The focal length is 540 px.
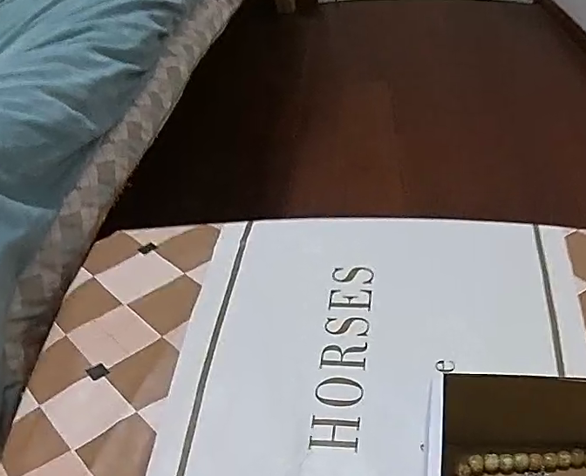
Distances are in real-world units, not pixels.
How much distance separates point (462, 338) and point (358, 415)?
86 mm

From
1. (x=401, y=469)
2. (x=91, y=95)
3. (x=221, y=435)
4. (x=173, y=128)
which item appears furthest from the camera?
(x=173, y=128)

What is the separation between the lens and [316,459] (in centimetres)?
28.1

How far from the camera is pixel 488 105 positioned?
4.685ft

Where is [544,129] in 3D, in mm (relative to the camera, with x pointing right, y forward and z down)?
(654, 1322, -328)

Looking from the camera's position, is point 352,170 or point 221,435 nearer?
point 221,435

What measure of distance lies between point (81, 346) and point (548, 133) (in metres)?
1.299

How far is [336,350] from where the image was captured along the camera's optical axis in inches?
13.19

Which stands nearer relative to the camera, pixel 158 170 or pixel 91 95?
pixel 91 95

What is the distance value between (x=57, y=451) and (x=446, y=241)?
0.316 metres

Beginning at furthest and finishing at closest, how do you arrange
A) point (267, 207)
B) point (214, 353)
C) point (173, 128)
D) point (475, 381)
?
point (173, 128) → point (267, 207) → point (214, 353) → point (475, 381)

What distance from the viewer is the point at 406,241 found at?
0.399 meters

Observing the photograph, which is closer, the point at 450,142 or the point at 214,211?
the point at 214,211

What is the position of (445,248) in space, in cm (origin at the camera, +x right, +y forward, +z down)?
(11.2, 39.0, 0.6)

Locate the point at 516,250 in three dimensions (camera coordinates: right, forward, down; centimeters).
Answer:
(16.6, 37.9, 0.4)

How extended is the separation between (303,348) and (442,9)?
214.4cm

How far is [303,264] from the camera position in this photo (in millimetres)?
397

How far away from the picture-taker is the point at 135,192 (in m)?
1.319

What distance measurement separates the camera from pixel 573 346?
310 mm

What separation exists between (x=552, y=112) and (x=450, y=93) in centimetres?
29.7

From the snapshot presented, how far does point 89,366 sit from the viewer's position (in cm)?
35.8

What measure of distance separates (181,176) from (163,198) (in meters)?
0.087

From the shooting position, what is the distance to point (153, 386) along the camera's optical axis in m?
0.336
